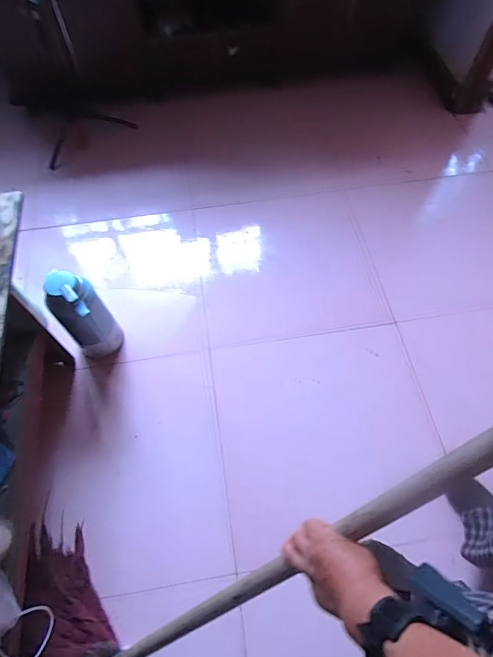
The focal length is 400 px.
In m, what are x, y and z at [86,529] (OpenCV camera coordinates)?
(-0.400, 0.503, 0.989)

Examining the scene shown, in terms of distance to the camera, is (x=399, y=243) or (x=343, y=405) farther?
(x=399, y=243)

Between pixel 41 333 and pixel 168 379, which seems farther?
pixel 168 379

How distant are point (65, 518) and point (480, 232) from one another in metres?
1.65

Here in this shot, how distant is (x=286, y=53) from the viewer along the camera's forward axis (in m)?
1.73

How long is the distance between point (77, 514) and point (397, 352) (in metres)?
0.99

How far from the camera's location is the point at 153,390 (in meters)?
1.16

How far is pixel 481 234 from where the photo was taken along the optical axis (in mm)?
1477

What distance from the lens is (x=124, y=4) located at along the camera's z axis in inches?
51.25

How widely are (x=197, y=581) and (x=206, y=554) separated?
0.06 m

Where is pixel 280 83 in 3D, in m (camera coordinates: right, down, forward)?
(0.166, -1.187, 1.916)

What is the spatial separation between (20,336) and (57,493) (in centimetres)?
41.8

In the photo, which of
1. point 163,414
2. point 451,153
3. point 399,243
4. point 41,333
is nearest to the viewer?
point 41,333

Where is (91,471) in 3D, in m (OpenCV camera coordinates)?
(-0.416, 0.382, 1.059)

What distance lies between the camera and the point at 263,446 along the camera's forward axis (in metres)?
1.13

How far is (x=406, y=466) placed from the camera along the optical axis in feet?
3.58

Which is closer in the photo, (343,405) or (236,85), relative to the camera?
(343,405)

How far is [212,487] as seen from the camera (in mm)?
1069

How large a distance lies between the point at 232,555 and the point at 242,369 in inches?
18.87

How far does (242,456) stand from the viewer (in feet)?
3.65

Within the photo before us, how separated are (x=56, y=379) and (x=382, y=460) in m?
0.95

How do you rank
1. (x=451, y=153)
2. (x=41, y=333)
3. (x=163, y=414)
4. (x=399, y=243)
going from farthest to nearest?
(x=451, y=153) → (x=399, y=243) → (x=163, y=414) → (x=41, y=333)

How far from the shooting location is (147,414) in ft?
3.71
